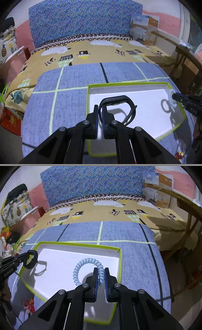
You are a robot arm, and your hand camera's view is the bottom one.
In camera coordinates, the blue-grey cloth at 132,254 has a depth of 7.5 inches.
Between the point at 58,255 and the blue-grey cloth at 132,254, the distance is 8.2 inches.
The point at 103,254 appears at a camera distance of 7.5 inches.
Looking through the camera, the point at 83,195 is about 39.7 inches away.
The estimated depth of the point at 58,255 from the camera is 8.3 inches.
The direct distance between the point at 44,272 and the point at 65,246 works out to 3.9 inches.
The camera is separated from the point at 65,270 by 6.9 inches.
